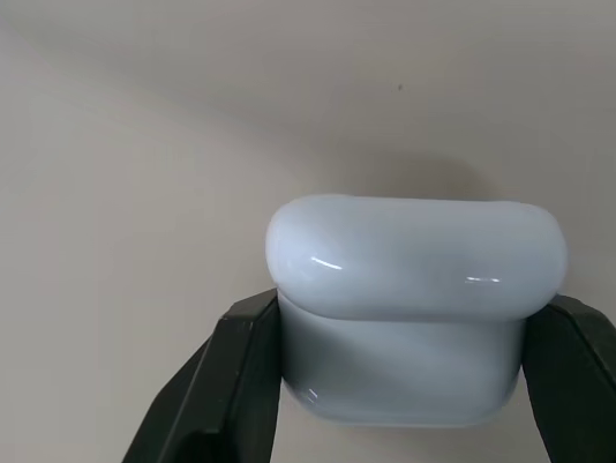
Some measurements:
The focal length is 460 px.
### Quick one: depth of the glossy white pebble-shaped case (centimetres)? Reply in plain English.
The glossy white pebble-shaped case sits about 7.4 centimetres away.

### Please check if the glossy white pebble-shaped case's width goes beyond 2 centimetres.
yep

